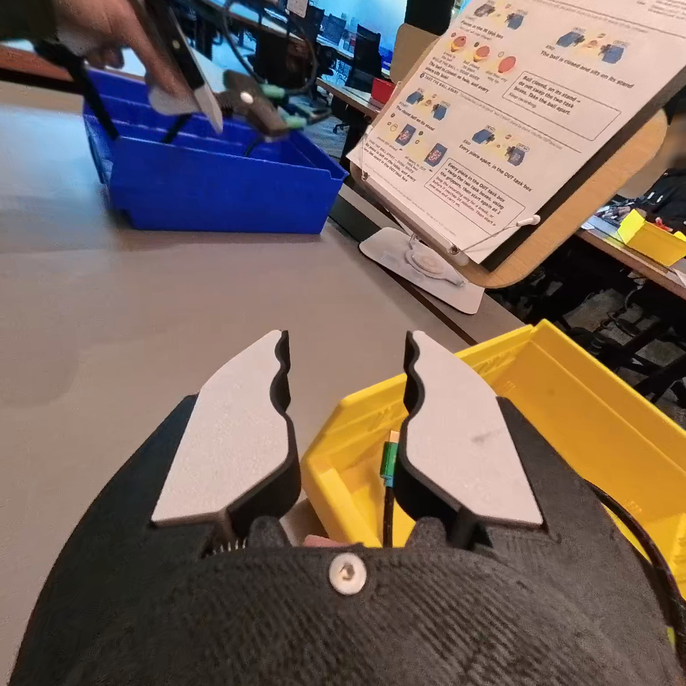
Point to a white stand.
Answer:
(465, 289)

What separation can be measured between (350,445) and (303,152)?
0.502m

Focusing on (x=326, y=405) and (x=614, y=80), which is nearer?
(x=326, y=405)

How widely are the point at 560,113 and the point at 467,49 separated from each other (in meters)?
0.170

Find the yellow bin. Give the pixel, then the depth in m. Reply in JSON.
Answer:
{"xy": [582, 416], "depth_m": 0.319}

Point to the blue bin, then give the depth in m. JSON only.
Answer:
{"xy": [215, 188], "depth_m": 0.389}

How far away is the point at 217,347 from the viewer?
11.90 inches

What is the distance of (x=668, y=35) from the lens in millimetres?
325

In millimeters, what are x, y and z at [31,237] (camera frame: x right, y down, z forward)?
(-309, -103, 323)

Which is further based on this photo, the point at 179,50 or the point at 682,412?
the point at 682,412

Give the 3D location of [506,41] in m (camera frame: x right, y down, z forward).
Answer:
(0.206, -0.377, 0.409)

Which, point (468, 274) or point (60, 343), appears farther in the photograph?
point (468, 274)

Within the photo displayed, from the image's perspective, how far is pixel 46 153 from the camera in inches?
17.19

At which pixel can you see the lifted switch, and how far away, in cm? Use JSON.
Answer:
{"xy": [252, 106], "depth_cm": 37.5}

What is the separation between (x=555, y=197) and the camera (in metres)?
0.354

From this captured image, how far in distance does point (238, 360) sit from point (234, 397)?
1.9cm

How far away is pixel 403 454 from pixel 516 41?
1.818ft

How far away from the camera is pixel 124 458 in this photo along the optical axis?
0.211 m

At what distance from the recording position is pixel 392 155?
1.533ft

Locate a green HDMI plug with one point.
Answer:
[390,463]

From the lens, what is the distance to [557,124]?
1.188 feet

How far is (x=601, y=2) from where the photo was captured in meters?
0.363
